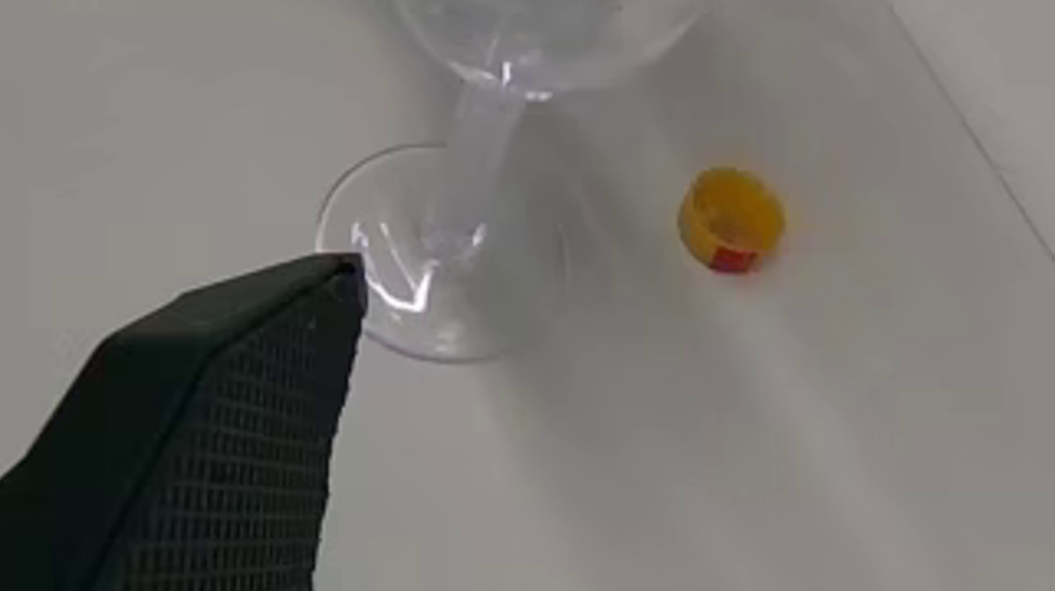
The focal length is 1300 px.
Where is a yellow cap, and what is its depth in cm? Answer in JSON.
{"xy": [734, 221], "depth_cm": 36.9}
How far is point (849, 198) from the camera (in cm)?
40.6
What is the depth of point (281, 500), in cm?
8.5
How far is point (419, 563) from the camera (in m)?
0.294
